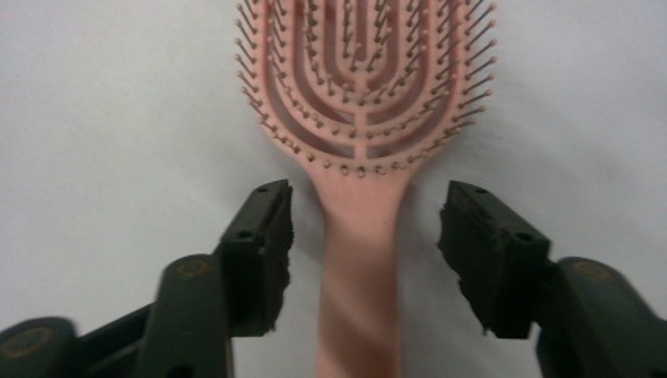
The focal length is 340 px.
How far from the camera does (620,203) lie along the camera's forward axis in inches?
4.51

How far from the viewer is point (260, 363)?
12.0cm

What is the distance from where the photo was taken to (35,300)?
12.0cm

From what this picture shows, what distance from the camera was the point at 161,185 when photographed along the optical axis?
0.117 m

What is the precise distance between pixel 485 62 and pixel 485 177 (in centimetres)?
3.8

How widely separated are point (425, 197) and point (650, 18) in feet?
0.306

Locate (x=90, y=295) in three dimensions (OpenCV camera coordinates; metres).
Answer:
(-0.085, 0.038, 0.119)

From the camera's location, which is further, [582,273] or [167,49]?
[167,49]

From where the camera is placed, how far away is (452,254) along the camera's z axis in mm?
89

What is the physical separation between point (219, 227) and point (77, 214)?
50 mm

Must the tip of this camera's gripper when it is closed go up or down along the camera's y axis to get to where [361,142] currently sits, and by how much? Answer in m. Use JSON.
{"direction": "up", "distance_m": 0.020}

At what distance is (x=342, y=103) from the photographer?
10.2 cm

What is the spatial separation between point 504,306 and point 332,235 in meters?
0.041

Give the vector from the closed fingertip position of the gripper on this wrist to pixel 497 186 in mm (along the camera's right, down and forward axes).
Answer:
(47, -7, 3)

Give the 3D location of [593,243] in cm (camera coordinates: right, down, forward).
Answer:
(8.9, 1.9, 11.5)

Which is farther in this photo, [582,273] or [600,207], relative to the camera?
[600,207]

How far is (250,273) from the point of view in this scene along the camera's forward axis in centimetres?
6.7

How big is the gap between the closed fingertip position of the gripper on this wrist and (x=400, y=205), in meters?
0.015

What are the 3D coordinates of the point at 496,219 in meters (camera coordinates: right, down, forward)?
(0.035, 0.007, 0.073)

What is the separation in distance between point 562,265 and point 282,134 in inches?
3.03

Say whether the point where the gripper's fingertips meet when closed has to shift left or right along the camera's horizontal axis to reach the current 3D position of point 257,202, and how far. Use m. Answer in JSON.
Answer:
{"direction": "left", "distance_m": 0.027}

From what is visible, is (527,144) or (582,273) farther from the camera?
(527,144)

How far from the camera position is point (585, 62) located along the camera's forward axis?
4.43 inches

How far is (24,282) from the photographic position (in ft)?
0.392

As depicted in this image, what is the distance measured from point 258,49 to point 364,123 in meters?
0.040
